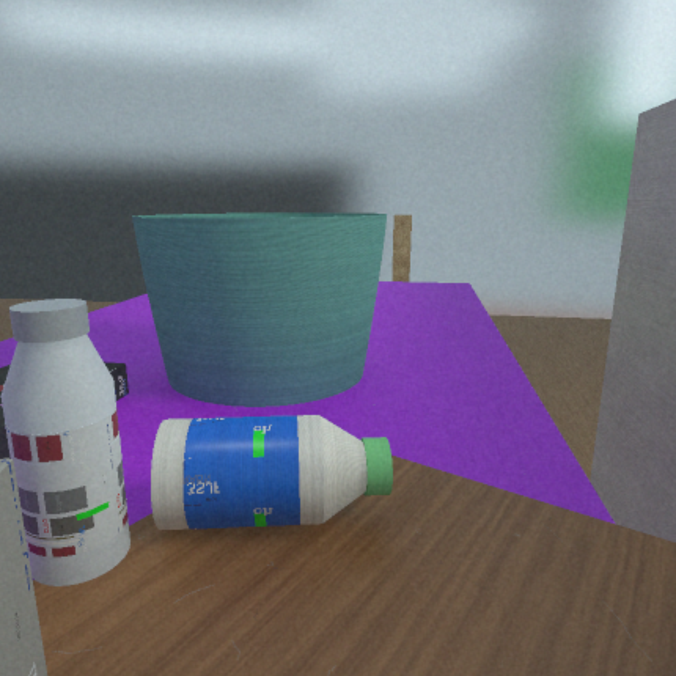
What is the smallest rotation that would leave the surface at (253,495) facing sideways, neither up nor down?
3°.
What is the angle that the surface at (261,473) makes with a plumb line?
25°.
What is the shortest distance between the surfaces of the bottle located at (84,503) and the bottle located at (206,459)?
1.4 cm.
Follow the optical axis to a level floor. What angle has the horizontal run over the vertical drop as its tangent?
75°.
